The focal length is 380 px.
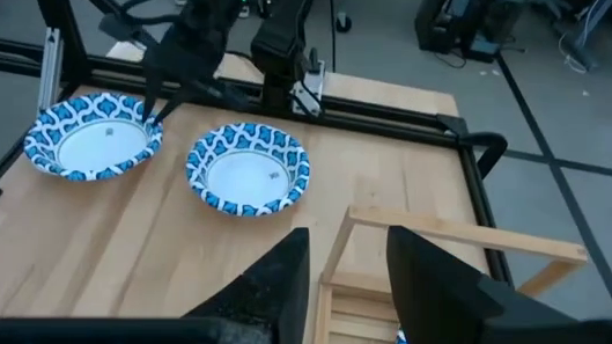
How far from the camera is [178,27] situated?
42.0 cm

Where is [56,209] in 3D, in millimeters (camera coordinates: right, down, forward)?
(-342, 51, 511)

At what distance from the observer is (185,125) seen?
65.7 centimetres

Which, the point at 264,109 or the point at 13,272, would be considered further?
the point at 264,109

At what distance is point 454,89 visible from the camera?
8.156 ft

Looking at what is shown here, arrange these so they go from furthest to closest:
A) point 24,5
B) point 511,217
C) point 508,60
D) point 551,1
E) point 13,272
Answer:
point 551,1 > point 508,60 > point 24,5 > point 511,217 > point 13,272

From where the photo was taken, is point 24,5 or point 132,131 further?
point 24,5

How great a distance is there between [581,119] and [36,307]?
299.9cm

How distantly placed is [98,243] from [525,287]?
543 millimetres

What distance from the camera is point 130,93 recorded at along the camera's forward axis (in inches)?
27.31

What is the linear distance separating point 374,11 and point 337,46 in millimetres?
768

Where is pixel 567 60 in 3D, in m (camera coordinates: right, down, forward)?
(2.152, -0.914, 3.022)

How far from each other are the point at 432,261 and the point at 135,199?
21.05 inches

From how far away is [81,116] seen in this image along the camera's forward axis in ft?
1.99

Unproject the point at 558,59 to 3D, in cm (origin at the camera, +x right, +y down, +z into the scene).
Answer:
(206.9, -92.1, 301.6)

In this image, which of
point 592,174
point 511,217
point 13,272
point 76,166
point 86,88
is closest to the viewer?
point 13,272

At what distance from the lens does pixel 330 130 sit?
70.6 centimetres

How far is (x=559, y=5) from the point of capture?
3.43 metres

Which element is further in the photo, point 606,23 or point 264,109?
point 606,23

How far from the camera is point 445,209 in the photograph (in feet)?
2.01

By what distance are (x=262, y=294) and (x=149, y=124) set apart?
0.58 metres

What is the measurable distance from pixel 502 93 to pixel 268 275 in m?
2.88

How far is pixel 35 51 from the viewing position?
693 millimetres
